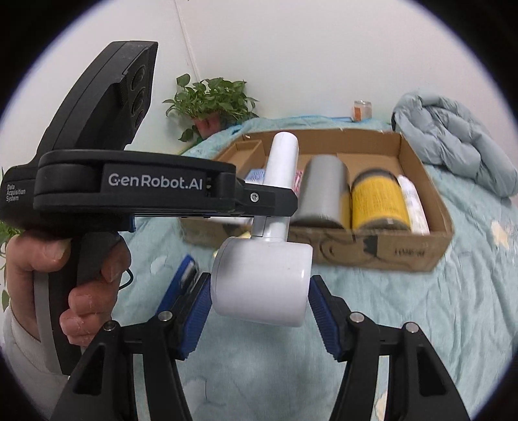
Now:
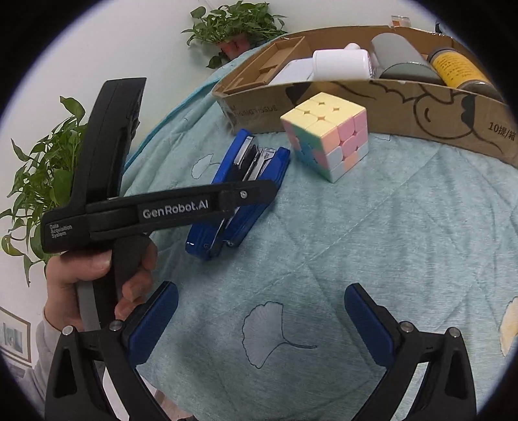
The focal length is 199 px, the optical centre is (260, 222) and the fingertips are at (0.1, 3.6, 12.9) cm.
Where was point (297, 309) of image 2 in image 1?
[215, 384]
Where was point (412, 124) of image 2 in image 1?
[320, 256]
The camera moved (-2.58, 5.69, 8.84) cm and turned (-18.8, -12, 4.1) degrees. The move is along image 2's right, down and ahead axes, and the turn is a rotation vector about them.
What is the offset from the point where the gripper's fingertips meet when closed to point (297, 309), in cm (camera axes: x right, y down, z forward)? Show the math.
In image 1: (215, 384)
Lens distortion: too large to triangulate
Depth by eye ≈ 13.0 cm
Right of the camera ≈ 2.6 cm
Down from the camera ≈ 6.2 cm
Offset = (right, down, depth) − fingertips = (2.6, 6.2, 13.0) − (0.1, 3.6, 12.9) = (2.5, 2.6, 0.1) cm
Would the fingertips close on that exact spot? no
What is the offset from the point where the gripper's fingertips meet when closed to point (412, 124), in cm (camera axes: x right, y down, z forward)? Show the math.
In image 1: (320, 256)
Lens distortion: too large to triangulate
Depth by eye ≈ 13.8 cm
Right of the camera ≈ 15.3 cm
Down from the camera ≈ -9.8 cm
Offset = (right, down, depth) − fingertips = (15.3, -9.8, 13.8) − (0.1, 3.6, 12.9) = (15.2, -13.4, 0.9) cm
Would the fingertips close on that exact spot? no
